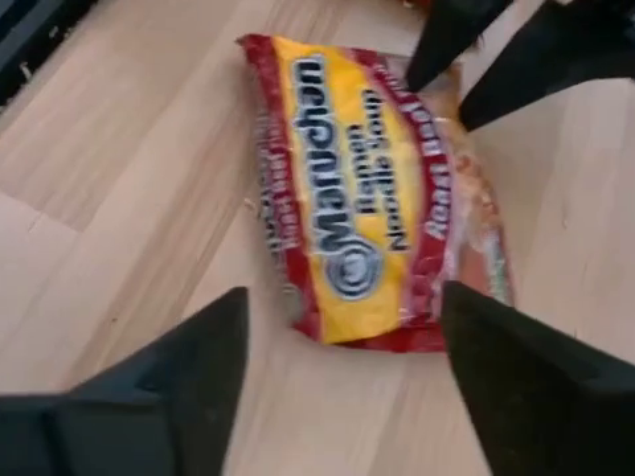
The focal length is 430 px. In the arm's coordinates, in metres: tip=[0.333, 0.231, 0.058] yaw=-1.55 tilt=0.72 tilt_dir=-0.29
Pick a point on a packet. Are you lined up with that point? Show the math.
Packet: at (380, 213)
Where the gripper would land if lowered vertically: (284, 337)
Gap right in the image ≈ 0.030 m
Gap up in the image ≈ 0.045 m
Image right, in the arm's axes = (cos(yaw), sin(yaw)) = (cos(-1.55), sin(-1.55)) = (0.021, -1.000)
Image up, in the arm's axes = (-sin(yaw), cos(yaw)) = (1.000, 0.021)
Move = gap right · image right + gap up · image up = 0.030 · (0.021, -1.000) + 0.045 · (1.000, 0.021) = (0.046, -0.029) m
New position = tip + move = (0.333, 0.231) + (0.046, -0.029) = (0.379, 0.202) m
Length of the move = √(0.046² + (-0.029)²) = 0.054 m
Lined up (within 0.02 m)? 0.054 ≥ 0.02, so no
